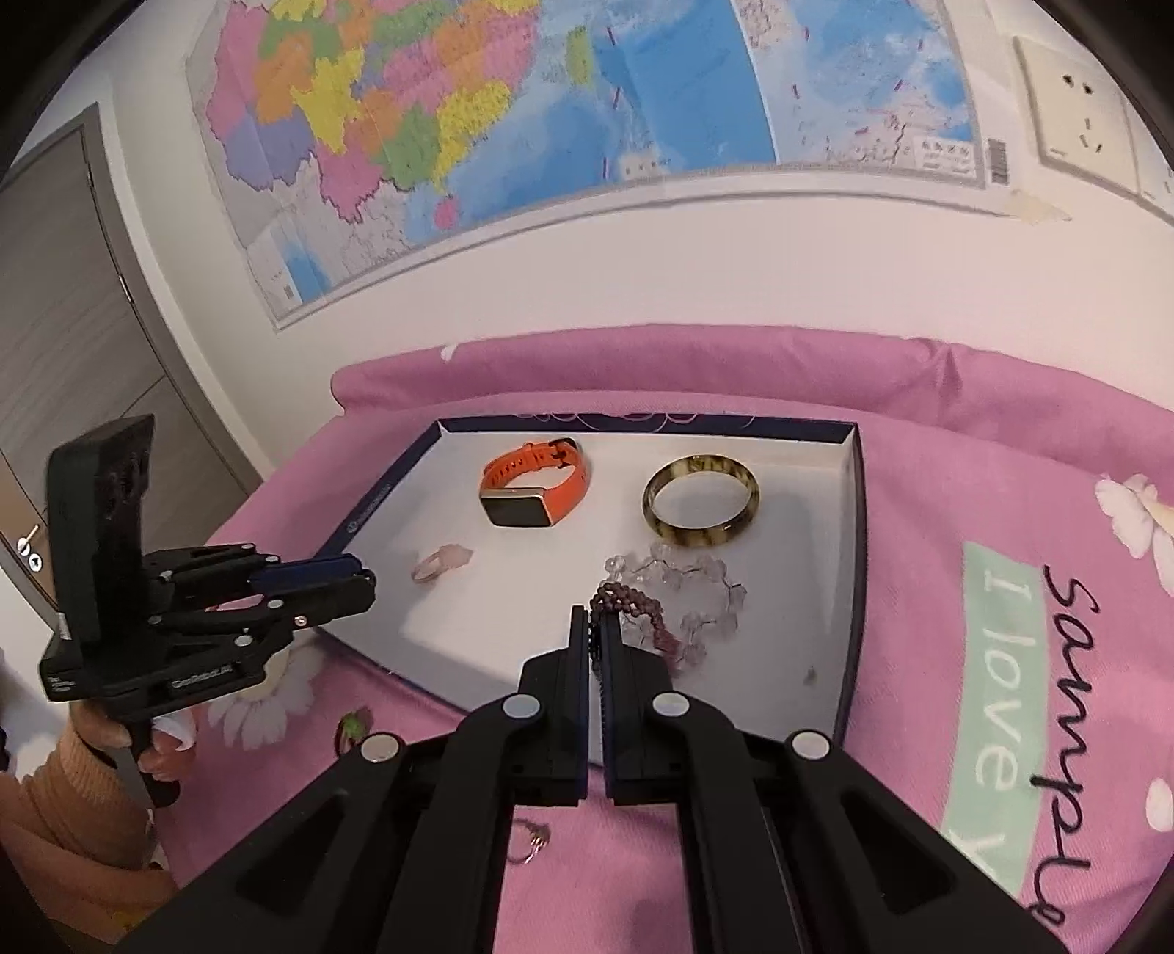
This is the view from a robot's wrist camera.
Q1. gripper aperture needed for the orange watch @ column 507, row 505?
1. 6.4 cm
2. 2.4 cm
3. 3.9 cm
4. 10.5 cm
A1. 1

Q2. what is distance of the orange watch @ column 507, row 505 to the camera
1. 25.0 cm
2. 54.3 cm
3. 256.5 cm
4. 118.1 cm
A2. 1

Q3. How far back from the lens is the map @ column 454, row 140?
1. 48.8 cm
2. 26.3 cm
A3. 2

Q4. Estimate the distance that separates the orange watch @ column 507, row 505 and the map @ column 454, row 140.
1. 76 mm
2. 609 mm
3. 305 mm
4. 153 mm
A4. 3

